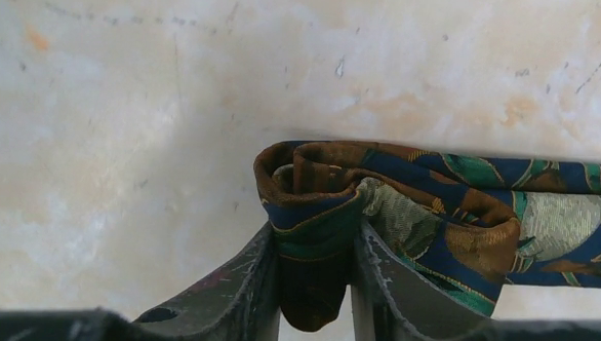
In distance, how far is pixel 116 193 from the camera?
0.147 metres

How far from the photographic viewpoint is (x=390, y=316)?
7.2 centimetres

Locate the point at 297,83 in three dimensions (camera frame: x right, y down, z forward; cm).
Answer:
(-0.1, -2.9, 14.9)

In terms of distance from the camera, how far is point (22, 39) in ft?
0.439

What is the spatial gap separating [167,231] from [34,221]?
1.58 inches

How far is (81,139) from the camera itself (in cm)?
14.2

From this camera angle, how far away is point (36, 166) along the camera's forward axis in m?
0.141

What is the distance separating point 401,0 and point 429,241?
82 millimetres

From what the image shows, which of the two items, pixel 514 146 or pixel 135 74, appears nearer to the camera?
pixel 135 74

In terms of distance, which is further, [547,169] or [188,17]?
[547,169]

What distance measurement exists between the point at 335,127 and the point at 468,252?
0.203 ft

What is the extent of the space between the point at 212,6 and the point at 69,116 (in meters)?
0.056

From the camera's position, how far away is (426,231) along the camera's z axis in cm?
14.4

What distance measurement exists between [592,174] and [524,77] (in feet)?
0.167

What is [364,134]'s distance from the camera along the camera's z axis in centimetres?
15.6

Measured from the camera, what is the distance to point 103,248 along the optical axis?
14.9cm

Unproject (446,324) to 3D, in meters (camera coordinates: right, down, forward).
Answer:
(0.023, 0.024, 0.068)

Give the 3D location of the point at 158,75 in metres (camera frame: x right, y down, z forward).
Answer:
(-0.044, -0.030, 0.142)

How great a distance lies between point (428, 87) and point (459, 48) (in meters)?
0.018

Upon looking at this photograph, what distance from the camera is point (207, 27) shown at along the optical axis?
0.141m

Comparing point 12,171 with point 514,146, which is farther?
point 514,146
